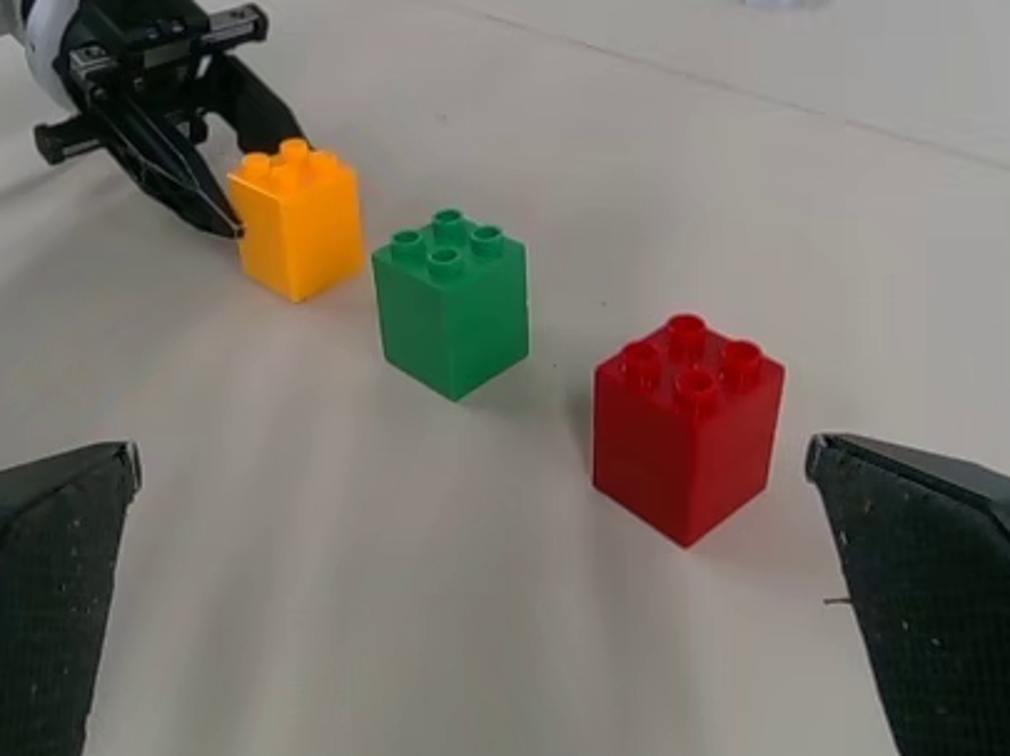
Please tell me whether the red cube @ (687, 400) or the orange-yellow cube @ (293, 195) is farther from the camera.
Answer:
orange-yellow cube
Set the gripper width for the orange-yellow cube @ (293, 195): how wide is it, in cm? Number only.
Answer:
3.9
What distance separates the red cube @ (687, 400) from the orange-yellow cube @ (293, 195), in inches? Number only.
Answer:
6.0
